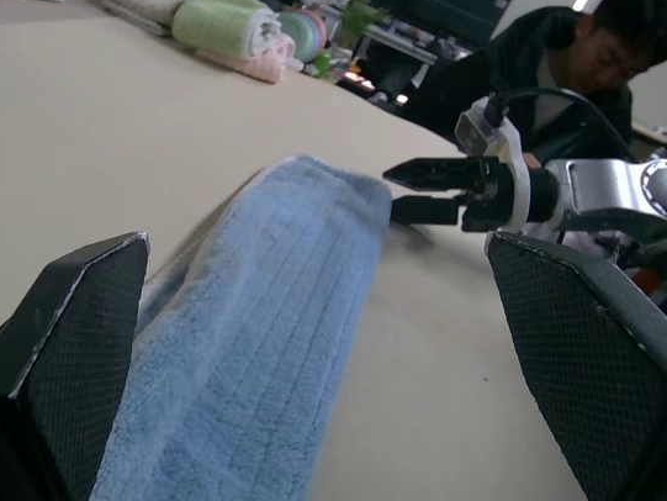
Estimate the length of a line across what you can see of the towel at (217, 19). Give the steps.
True size ≈ 12.3 cm
Endpoints: (188, 0), (264, 50)
Apparent size = √((264 - 188)² + (50 - 0)²) = 91 px
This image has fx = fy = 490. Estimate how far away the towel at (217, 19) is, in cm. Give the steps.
Depth = focal length × true size / apparent size = 490 × 12.3 / 91 = 66.2 cm
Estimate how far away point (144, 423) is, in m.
0.17
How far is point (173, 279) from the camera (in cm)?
25.6
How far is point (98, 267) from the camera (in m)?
0.08
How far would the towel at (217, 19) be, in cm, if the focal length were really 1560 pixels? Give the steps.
Depth = focal length × true size / apparent size = 1560 × 12.3 / 91 = 210.9 cm
